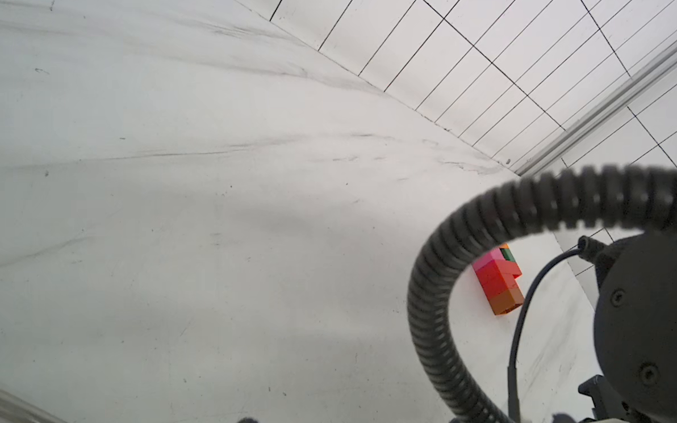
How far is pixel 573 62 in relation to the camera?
66.6 cm

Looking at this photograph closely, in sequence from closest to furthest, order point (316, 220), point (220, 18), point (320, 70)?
point (316, 220) < point (220, 18) < point (320, 70)

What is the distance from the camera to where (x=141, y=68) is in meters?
0.327

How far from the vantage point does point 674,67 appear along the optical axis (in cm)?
68.4

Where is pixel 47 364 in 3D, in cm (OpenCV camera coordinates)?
(-12.7, 6.4, 19.2)

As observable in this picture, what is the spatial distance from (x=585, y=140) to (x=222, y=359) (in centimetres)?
87.2

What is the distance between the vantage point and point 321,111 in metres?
0.463

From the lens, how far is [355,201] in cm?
40.7

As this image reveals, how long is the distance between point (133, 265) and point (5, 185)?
6.9cm

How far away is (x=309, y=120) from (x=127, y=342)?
11.19 inches

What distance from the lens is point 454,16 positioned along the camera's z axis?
56.7 centimetres

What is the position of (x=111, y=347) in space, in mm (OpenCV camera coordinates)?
(-110, 64, 209)

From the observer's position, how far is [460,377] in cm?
9.2

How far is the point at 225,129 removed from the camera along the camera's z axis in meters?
0.347

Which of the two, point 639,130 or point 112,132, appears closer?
point 112,132

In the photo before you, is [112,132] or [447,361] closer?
[447,361]

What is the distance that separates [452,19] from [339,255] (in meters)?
0.422

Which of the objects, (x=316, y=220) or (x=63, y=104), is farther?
(x=316, y=220)

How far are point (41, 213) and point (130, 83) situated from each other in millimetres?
124

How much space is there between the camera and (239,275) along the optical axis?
0.275 metres

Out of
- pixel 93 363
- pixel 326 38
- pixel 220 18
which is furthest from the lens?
pixel 326 38

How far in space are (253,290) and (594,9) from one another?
2.270 ft

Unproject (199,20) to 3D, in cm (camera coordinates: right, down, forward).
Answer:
(-13.6, -18.0, 41.3)
